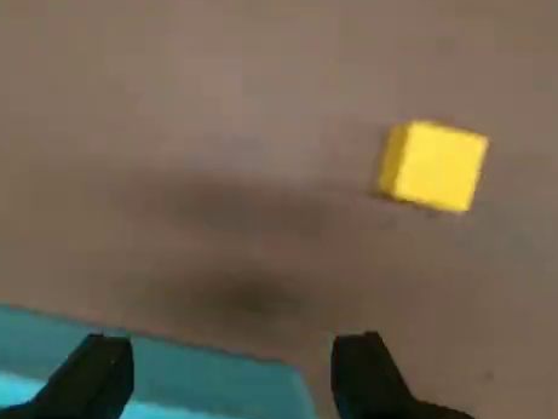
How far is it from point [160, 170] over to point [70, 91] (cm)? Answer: 8.4 centimetres
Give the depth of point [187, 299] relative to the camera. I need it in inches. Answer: 13.8 inches
